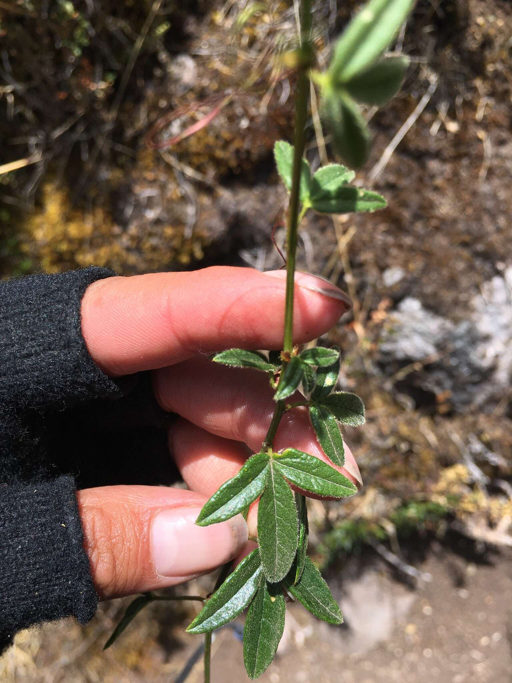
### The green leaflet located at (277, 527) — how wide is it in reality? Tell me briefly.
0.007 m or so.

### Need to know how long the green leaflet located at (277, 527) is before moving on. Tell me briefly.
Looks like 0.022 m.

